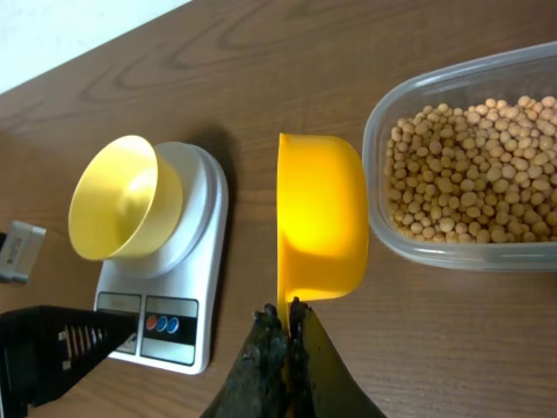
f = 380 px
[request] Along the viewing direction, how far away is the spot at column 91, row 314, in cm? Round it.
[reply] ~29 centimeters
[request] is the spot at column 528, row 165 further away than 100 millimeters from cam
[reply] Yes
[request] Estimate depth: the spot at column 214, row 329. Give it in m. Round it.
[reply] ~0.34 meters
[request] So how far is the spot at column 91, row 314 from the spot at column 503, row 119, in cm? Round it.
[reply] ~32 centimeters
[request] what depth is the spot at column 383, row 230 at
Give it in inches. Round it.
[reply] ~8 inches
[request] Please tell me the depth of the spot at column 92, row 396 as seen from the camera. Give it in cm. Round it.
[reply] ~38 centimeters
